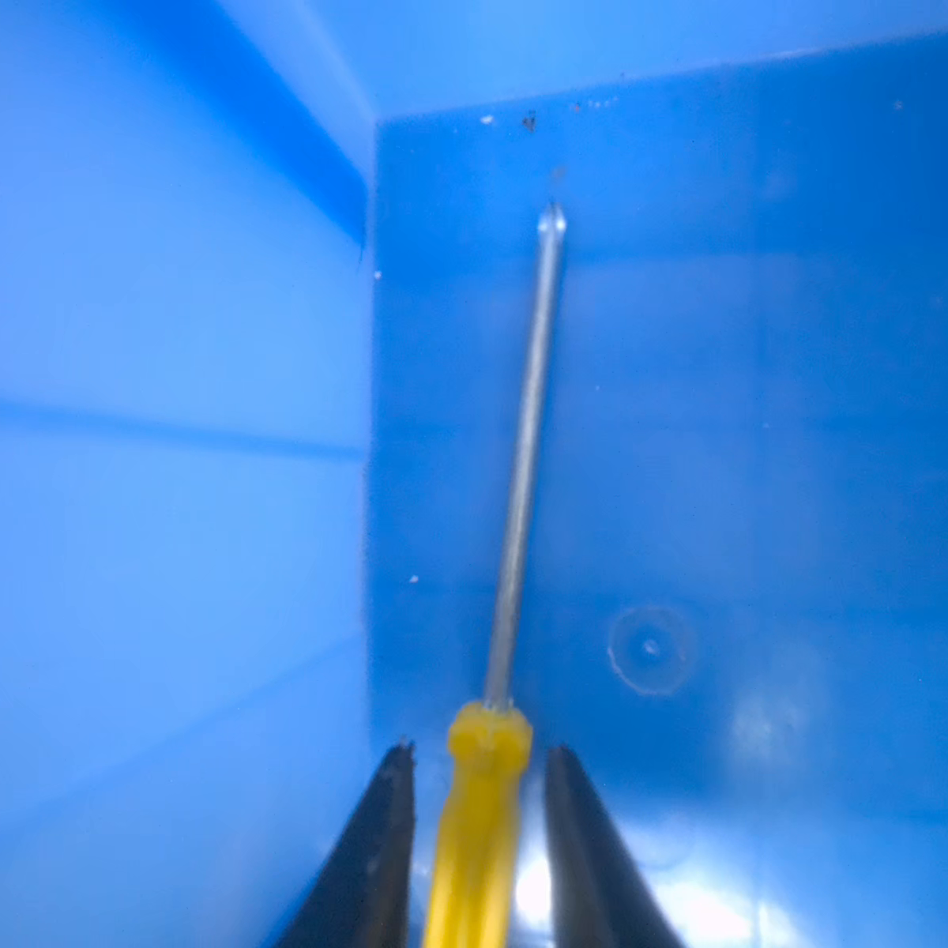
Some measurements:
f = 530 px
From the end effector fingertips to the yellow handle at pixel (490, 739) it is 11 millimeters.
